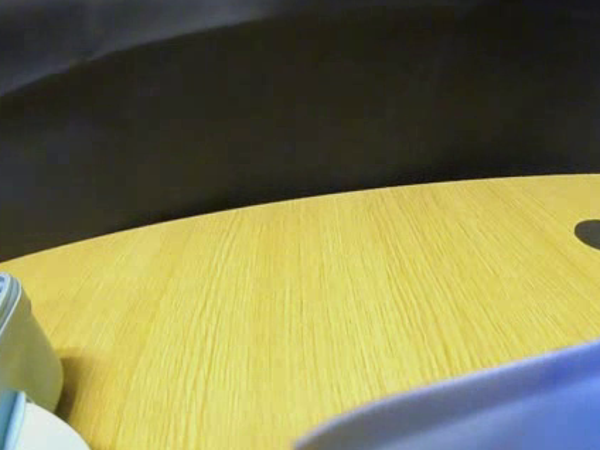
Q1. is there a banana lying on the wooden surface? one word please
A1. no

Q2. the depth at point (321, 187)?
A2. 406 millimetres

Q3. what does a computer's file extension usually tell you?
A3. it usually tells you what type of file it is and which programs can open it.

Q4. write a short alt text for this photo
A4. a light wood-grain tabletop against a dark background, with pale objects poking in at the bottom edges.

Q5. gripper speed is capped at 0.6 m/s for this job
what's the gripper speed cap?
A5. 0.6 m/s

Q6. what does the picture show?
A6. it shows a mostly empty yellowish wooden table with a dark backdrop behind it, a dark round spot at the right, and partly visible pale and bluish objects near the lower corners.

